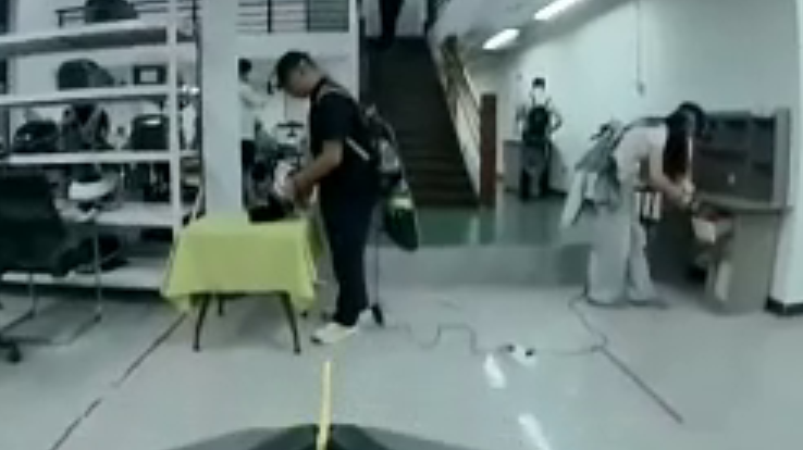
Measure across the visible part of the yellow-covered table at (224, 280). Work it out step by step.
Physical span ≈ 77.0 cm
Opposite edges: (164, 278), (314, 283)
Apparent span = √((314 − 164)² + (283 − 278)²) = 150 px
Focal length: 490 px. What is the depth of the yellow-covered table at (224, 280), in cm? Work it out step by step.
Depth = focal length × physical span / apparent span = 490 × 77.0 / 150 = 251.5 cm
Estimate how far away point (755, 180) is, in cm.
272.9
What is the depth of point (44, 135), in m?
3.455
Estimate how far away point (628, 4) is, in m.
4.262
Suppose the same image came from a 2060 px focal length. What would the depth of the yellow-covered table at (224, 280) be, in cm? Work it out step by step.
Depth = focal length × physical span / apparent span = 2060 × 77.0 / 150 = 1057.5 cm
